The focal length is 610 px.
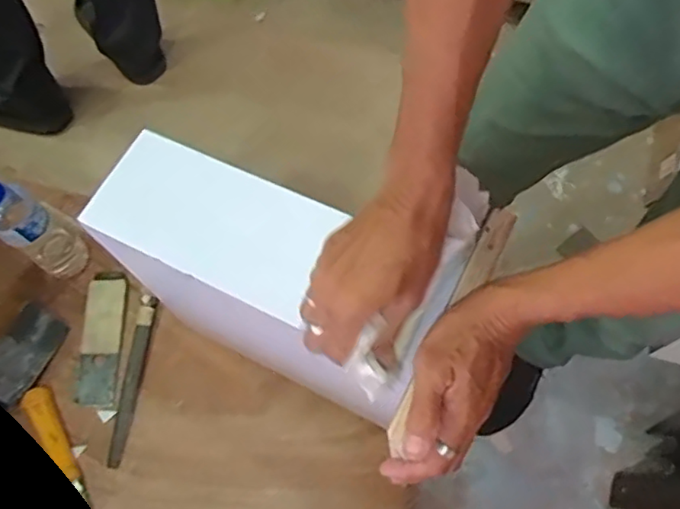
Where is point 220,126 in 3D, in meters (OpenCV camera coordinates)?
(-0.269, -0.290, 1.372)

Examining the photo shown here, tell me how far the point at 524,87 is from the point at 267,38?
1.026 m

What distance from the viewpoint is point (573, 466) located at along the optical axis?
1114 mm

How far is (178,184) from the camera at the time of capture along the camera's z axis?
548mm

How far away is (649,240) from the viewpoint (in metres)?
0.333

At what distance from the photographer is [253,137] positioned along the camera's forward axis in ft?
4.460

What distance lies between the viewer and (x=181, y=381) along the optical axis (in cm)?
79.1

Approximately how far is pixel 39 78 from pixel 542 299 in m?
1.254

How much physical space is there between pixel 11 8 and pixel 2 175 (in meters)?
0.345

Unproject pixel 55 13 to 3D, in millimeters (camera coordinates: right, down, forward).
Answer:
(-727, -616, 1553)

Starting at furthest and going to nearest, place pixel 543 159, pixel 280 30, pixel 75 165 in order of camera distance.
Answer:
1. pixel 280 30
2. pixel 75 165
3. pixel 543 159

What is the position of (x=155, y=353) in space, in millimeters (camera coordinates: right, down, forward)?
(-244, 130, 803)

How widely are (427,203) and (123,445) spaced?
559 mm

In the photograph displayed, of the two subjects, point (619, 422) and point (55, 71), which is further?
point (55, 71)

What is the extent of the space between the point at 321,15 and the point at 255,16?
163 mm

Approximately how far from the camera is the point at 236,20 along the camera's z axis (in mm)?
1486

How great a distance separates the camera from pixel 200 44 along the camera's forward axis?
1.436m

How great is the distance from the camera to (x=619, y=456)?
1134mm

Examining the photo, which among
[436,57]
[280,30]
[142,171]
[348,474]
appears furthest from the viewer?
[280,30]

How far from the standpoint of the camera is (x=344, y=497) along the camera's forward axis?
0.740 m

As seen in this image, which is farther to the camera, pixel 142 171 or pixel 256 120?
pixel 256 120

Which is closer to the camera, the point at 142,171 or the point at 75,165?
the point at 142,171

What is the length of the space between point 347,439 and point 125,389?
0.291 meters
